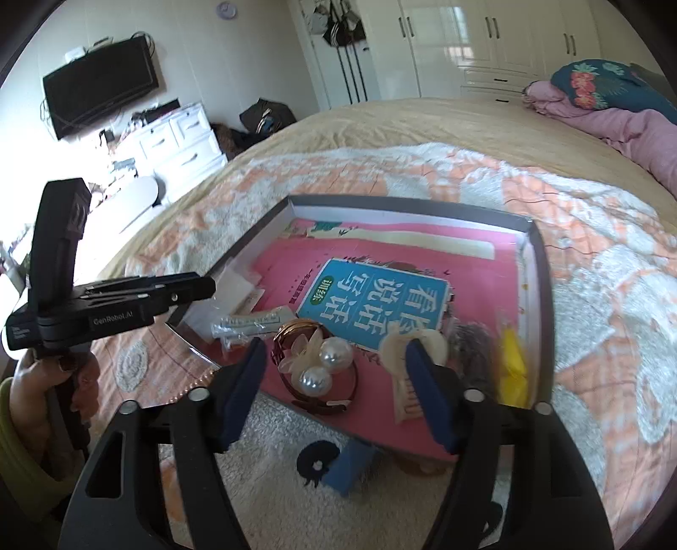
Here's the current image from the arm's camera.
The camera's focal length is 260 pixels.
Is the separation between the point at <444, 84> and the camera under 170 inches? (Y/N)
Y.
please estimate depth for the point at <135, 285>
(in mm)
I'd say 176 millimeters.
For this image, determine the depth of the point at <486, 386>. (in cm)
That's 11.8 centimeters.
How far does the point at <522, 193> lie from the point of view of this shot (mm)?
261 millimeters or so.
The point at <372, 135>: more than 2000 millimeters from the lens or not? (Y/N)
N.
